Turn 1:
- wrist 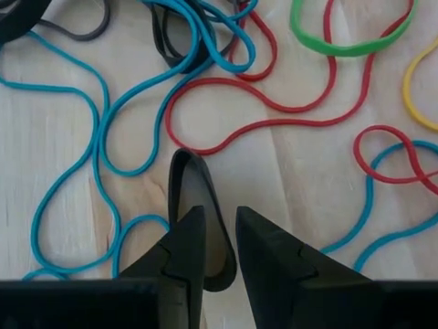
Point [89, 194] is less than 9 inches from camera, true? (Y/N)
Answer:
Y
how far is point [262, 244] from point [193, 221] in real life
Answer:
0.9 inches
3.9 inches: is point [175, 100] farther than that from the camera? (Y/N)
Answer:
Y
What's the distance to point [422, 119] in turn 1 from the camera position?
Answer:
5.4 inches
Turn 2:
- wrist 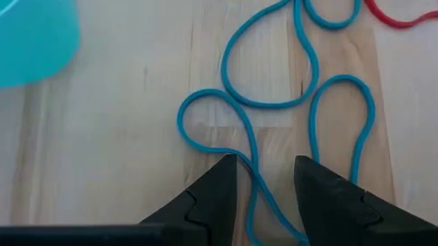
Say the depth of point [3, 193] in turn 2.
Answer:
3.7 inches
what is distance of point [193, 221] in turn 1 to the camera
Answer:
3.5 inches
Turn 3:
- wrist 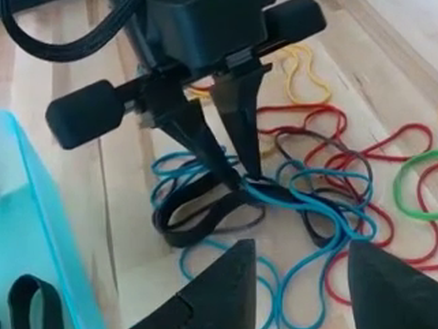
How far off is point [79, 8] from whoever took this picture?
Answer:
22.3 inches
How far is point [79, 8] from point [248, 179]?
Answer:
14.6 inches
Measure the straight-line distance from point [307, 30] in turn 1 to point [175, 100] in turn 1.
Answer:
2.8 inches
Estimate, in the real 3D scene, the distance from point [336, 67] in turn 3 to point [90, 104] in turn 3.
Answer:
9.2 inches
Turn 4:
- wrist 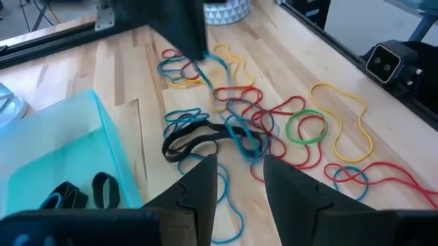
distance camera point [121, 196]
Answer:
11.0 inches
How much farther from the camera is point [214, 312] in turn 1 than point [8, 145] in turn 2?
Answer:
1.0 inches
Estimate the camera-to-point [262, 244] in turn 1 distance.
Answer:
3.0 inches
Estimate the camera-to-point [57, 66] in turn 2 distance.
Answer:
4.0 inches
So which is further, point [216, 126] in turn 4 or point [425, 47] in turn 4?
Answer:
point [425, 47] in turn 4
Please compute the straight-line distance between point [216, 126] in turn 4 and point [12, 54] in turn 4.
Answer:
23.3 inches
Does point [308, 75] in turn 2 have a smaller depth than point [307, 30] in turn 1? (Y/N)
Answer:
Y
